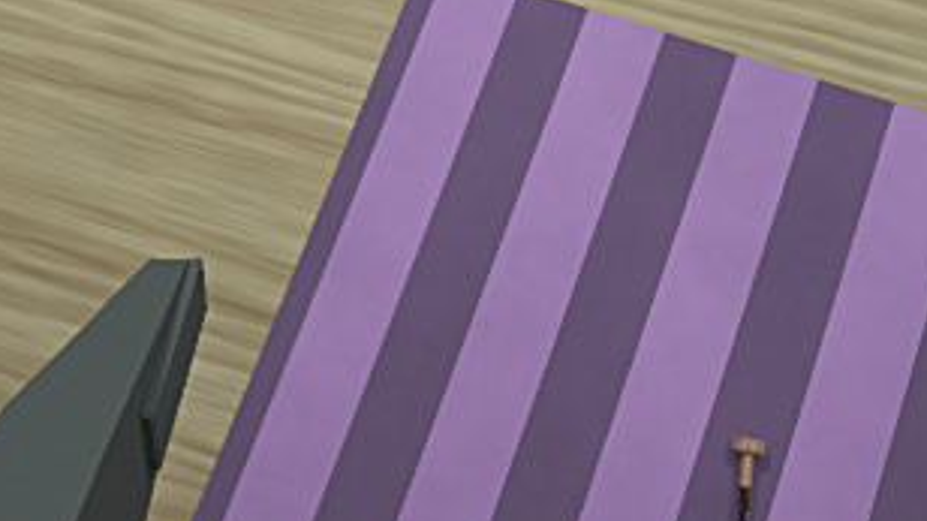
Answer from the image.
### Determine whether the bolt near <744, 477> is positioned to the right of the gripper in the frame. (yes/no)
yes

### Determine whether the spot at <627, 356> is positioned to the right of the gripper in the frame. (yes/no)
yes

### Give me the range from the camera to the bolt near <744, 477>. I need it in meters.
The bolt near <744, 477> appears at a camera distance of 0.367 m.

### Still short of the spot at <627, 356> after the jaws advance 0.091 m straight ahead? (yes/no)
yes

